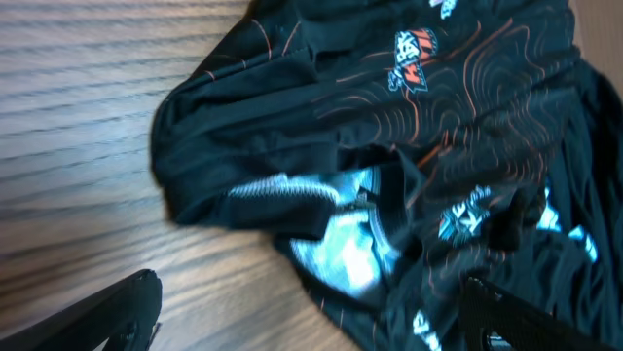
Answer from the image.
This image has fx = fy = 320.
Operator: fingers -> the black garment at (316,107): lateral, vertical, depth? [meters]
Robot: Right: 0.003 m, up: 0.028 m, forward: 0.108 m
